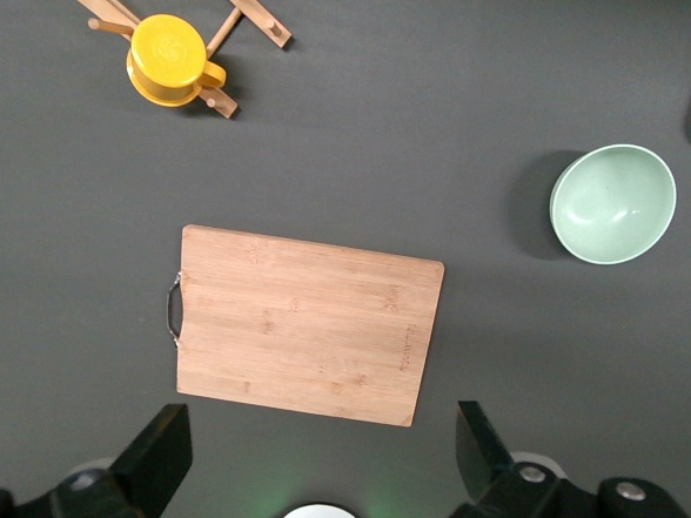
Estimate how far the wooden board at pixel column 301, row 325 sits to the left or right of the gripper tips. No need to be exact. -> 59 mm to the left
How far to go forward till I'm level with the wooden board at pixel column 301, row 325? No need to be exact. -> 427 mm
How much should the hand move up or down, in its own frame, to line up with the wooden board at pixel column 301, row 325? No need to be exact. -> 62 mm down
